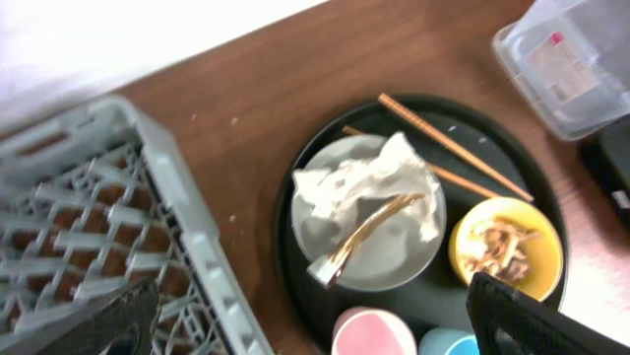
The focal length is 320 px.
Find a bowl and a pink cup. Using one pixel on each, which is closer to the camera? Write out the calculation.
Bowl: at (513, 210), depth ≈ 38.0 cm
Pink cup: at (370, 331), depth ≈ 30.5 cm
Compare the depths: 30.5 < 38.0
Closer to the camera: pink cup
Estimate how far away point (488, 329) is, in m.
0.085
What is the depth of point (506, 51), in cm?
46.4
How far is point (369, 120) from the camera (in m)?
0.428
